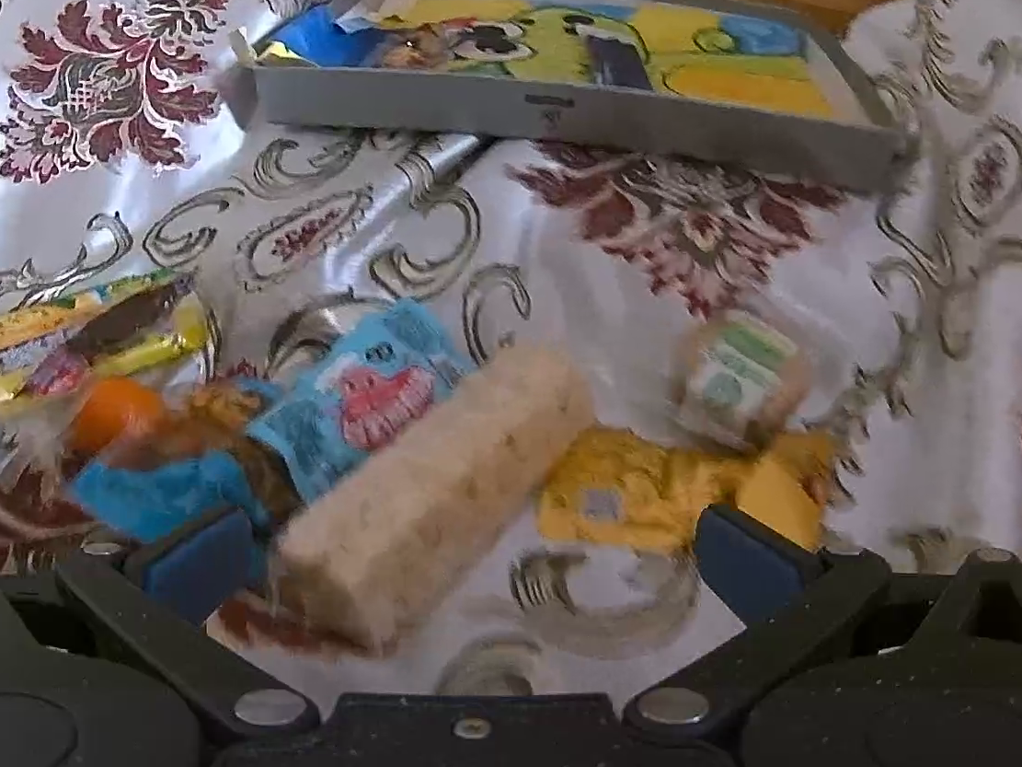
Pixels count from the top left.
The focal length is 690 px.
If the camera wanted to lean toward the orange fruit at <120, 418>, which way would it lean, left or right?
left
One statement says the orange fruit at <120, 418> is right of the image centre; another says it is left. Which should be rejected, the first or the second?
the first
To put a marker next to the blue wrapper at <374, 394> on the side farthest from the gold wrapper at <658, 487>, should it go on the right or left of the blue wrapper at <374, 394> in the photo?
left
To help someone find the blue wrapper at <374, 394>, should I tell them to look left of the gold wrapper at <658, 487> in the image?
yes
